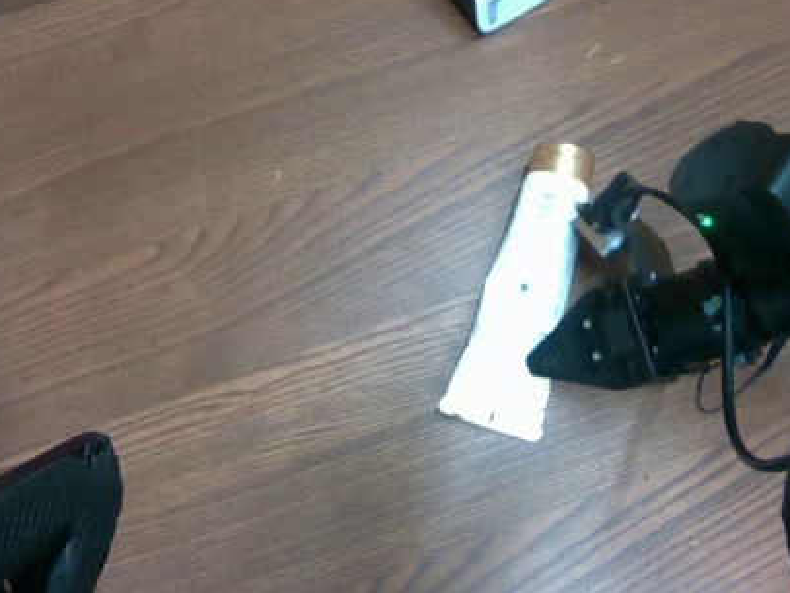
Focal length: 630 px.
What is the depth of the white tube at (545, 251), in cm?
47.9
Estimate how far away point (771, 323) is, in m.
0.34
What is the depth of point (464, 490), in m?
0.45
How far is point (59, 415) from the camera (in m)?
0.47
